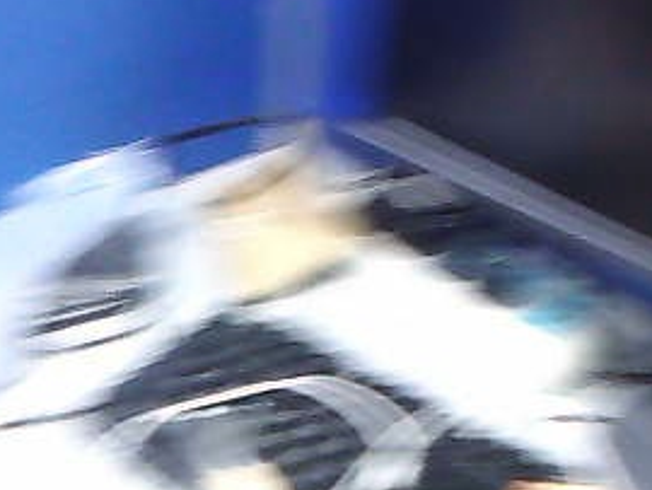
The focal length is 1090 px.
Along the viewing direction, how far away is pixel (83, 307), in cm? Roughly 78.3 cm.
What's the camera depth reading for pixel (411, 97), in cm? Roughly 69.4 cm.
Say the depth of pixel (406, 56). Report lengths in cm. Roughly 68.6 cm.
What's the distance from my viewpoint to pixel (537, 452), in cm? Roughly 60.9 cm.
